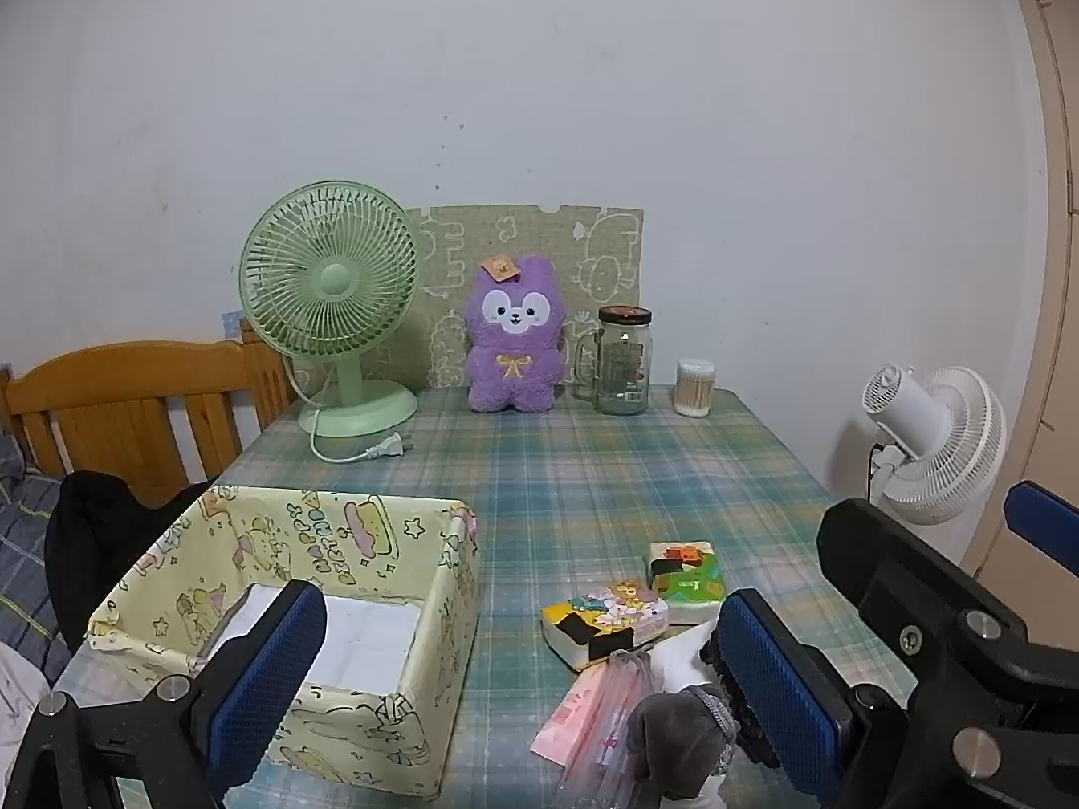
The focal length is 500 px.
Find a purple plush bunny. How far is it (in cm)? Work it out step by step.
Location: (514, 339)
Endpoints: (466, 333), (563, 333)
Apparent size = 563 - 466 = 97 px
Real size ≈ 13.5 cm
Depth = focal length × real size / apparent size = 500 × 13.5 / 97 = 69.6 cm
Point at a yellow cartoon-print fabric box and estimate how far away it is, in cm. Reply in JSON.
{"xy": [373, 644], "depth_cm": 30.2}
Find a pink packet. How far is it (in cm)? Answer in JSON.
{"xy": [576, 712], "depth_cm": 25.4}
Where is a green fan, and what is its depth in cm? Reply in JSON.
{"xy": [331, 304], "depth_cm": 50.4}
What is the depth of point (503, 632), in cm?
32.9
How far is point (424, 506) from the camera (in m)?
0.300
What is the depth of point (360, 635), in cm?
30.7
